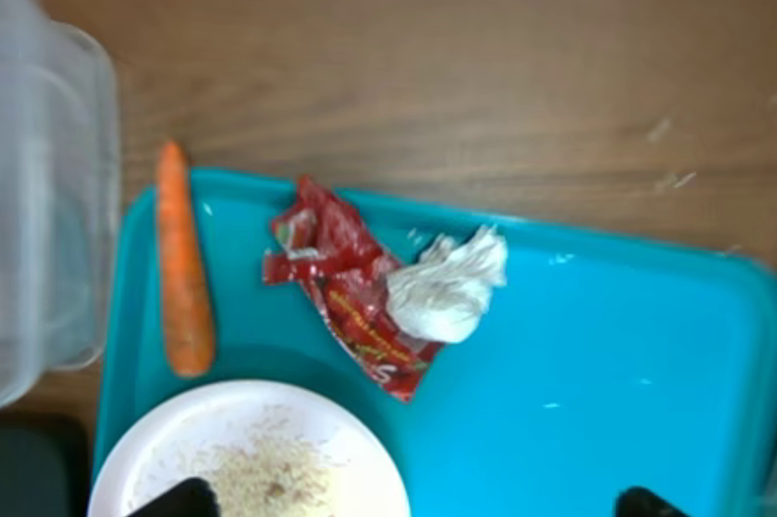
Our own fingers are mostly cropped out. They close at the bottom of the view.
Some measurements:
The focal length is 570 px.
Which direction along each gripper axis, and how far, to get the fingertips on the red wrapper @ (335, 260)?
Left: 46 mm, then down: 45 mm, then forward: 231 mm.

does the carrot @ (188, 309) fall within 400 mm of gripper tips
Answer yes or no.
Yes.

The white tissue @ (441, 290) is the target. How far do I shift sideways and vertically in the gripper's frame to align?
Right: 13 mm, then down: 60 mm.

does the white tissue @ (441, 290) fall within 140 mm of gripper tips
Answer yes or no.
No.

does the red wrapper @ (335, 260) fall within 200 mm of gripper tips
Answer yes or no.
No.

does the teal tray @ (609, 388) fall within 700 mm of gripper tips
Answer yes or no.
Yes.

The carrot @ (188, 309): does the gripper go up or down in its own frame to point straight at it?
Down.

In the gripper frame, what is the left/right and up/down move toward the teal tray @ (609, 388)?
Right: 126 mm, then down: 138 mm.

